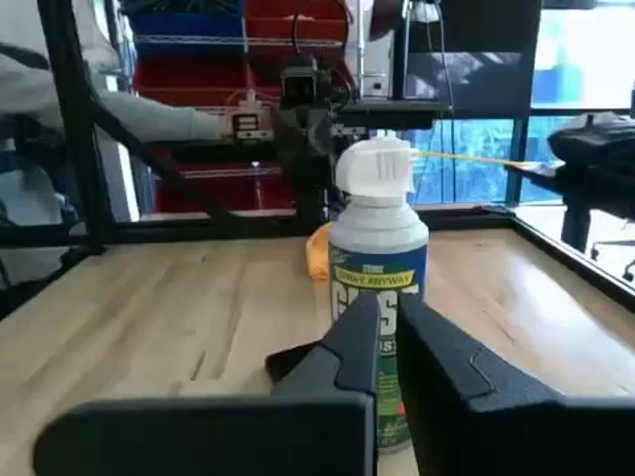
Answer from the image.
Checking: how far is the spot at column 294, row 138 from the spot at column 274, row 27?
A: 54 in
B: 88 in
C: 142 in
B
what depth is the spot at column 388, row 110 at
A: 44 in
B: 24 in
A
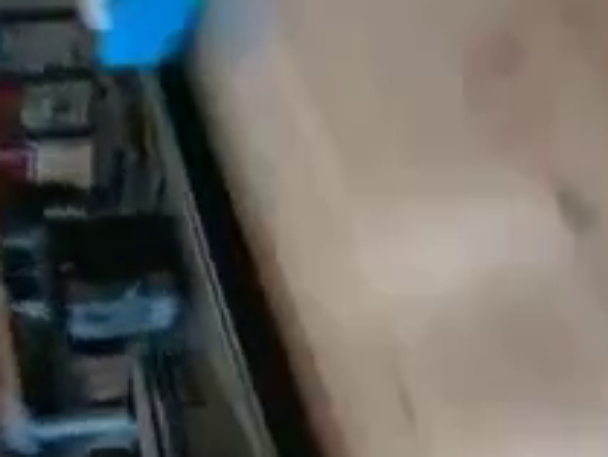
Checking: how far is the spot at column 533, row 27 from the spot at column 434, row 365?
A: 20 in
B: 5 in
C: 9 in
D: 2 in
B
what depth is the spot at column 414, row 97 at
A: 3 in
B: 7 in
C: 25 in
D: 13 in
D
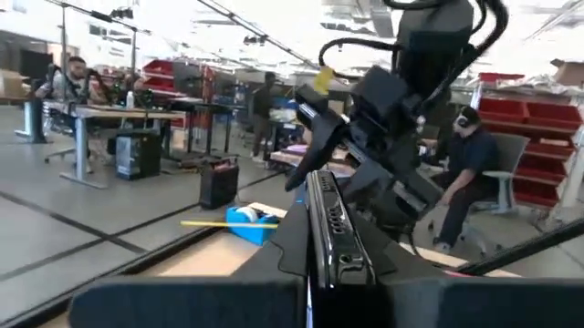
Checking: how far is the spot at column 129, row 127 from the spot at column 208, row 170?
A: 78 in
B: 51 in
B
what depth is the spot at column 37, row 264 at
A: 34 in
B: 65 in
B
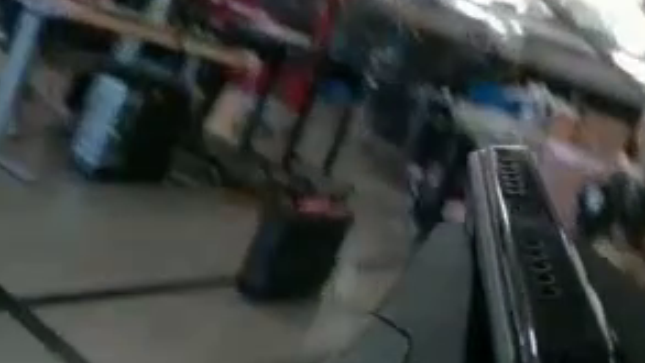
Checking: how far is the spot at column 49, row 113 from the spot at column 628, row 317?
A: 296 in
B: 84 in
C: 158 in
D: 555 in
C
what depth is the spot at column 315, row 289 at
A: 221 in
B: 119 in
B
